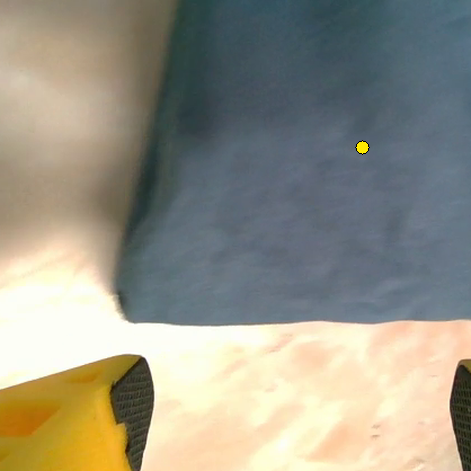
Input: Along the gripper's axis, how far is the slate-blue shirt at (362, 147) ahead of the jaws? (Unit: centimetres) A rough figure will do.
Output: 8 centimeters
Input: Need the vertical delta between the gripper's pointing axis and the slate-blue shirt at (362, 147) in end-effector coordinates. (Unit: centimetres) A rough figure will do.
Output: 3 centimeters up
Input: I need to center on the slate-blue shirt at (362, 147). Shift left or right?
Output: right
